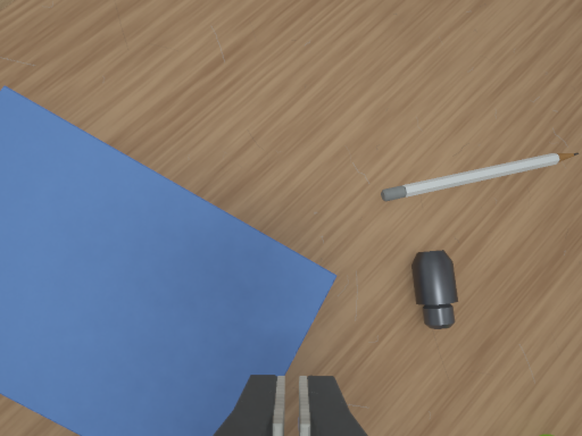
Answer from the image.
camera range to the pencil at 473,176 (meters): 0.261
the box at 132,288 camera depth (meters): 0.208
range to the plug at 435,287 (meters): 0.232
